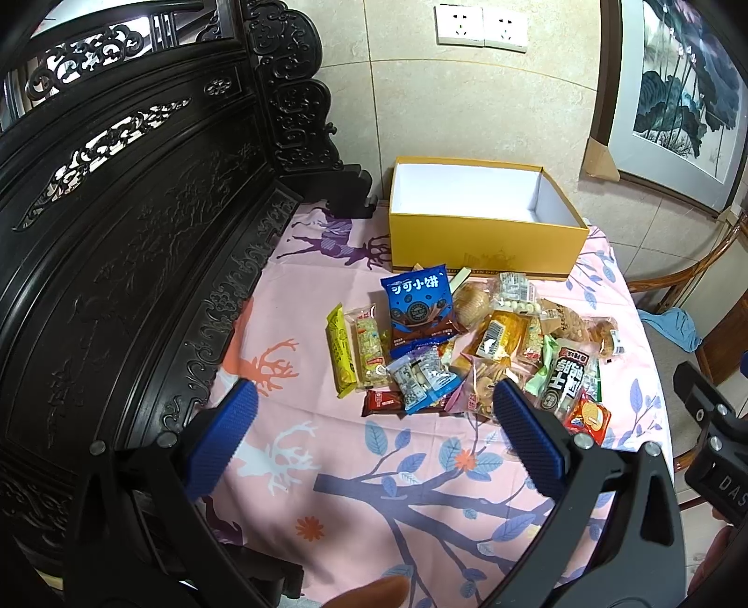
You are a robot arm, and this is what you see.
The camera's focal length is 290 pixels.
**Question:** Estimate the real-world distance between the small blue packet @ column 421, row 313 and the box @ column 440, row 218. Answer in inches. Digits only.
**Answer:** 5.4

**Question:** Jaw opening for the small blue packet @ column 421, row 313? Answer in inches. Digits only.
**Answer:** 3.2

